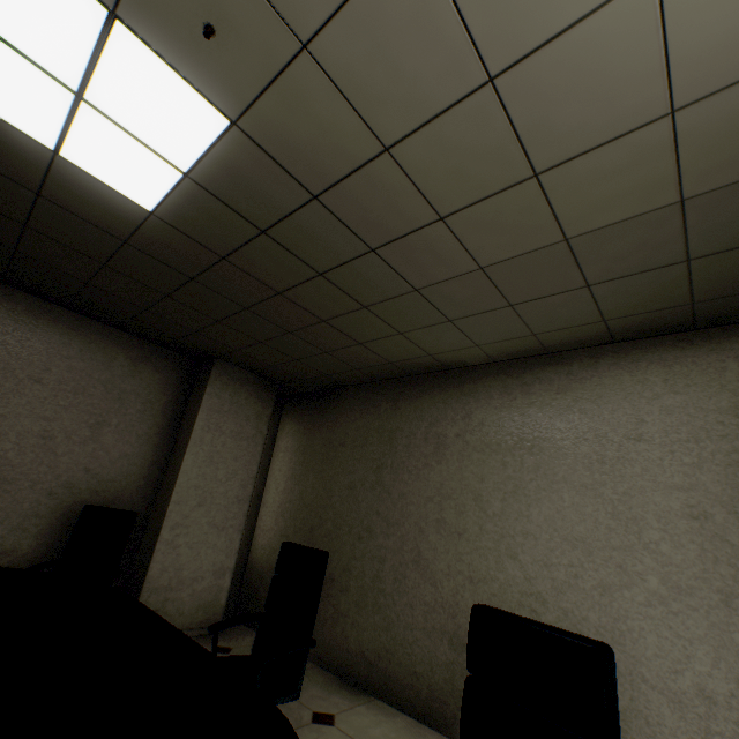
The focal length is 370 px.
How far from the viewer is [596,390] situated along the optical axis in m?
2.97

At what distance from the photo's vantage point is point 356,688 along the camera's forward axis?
330 cm

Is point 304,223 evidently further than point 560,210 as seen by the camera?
Yes

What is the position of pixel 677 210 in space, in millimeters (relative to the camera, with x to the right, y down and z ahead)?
(1500, -774, 1801)

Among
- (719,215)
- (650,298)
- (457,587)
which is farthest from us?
(457,587)

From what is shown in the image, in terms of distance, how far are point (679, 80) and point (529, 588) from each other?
9.98 feet

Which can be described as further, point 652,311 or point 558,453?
point 558,453

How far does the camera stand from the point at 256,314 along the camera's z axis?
11.2 feet

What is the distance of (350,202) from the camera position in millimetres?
2035

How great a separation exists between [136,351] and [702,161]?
5015mm

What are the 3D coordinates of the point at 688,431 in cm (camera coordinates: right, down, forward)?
(217, 42, 251)

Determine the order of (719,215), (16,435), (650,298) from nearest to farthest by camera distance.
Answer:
1. (719,215)
2. (650,298)
3. (16,435)

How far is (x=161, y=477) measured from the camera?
433cm

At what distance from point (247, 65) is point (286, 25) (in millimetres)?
233

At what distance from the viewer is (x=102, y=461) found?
3.93 metres

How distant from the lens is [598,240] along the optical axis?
204cm

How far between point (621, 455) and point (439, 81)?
267 cm

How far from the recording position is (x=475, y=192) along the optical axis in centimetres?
186

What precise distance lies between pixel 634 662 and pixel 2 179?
485cm

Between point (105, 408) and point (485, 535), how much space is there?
4.07m

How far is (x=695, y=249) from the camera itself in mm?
2008

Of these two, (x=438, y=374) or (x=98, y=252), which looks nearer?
(x=98, y=252)

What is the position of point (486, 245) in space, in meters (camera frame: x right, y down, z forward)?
(0.70, -0.74, 2.19)
